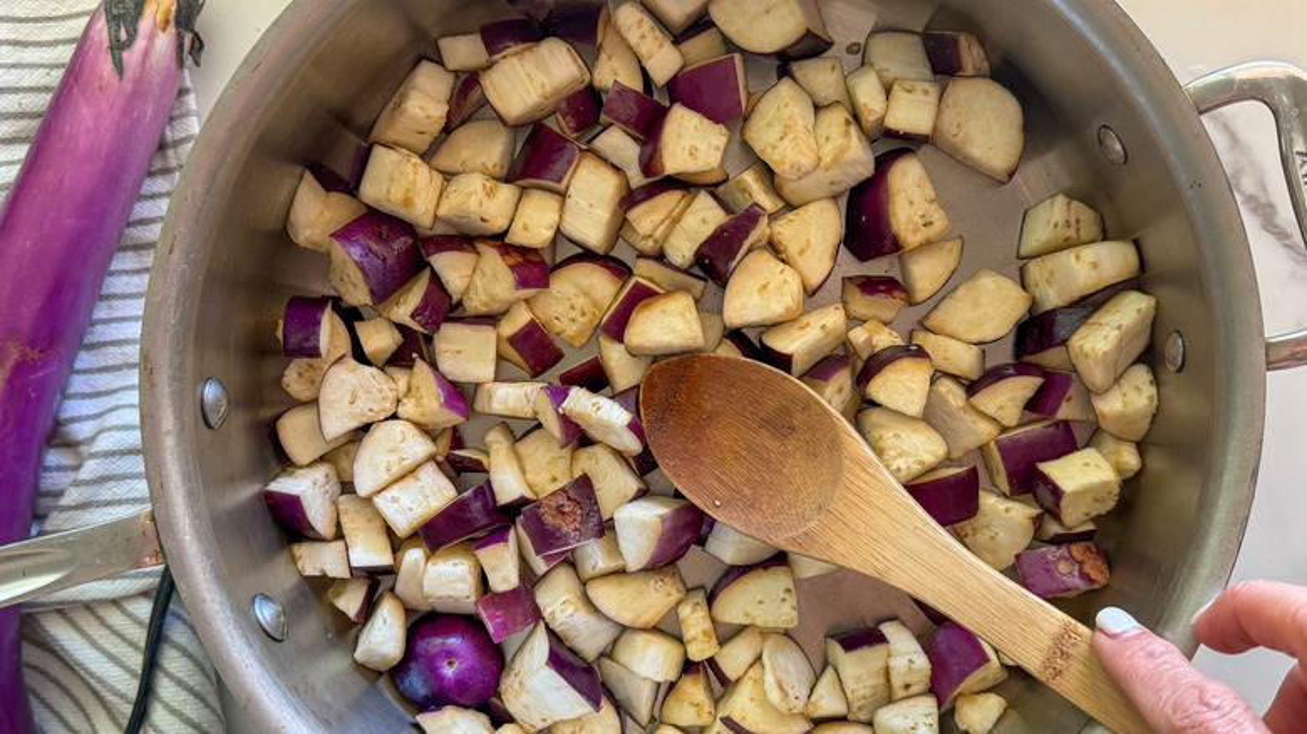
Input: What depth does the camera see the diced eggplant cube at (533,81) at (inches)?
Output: 14.2 in
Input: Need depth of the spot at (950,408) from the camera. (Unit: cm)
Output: 36.9 cm
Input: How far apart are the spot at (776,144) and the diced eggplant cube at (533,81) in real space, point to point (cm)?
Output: 6.7 cm
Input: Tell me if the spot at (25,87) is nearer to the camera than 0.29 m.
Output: No
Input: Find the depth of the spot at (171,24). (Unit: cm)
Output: 36.3 cm
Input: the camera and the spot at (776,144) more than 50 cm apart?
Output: No
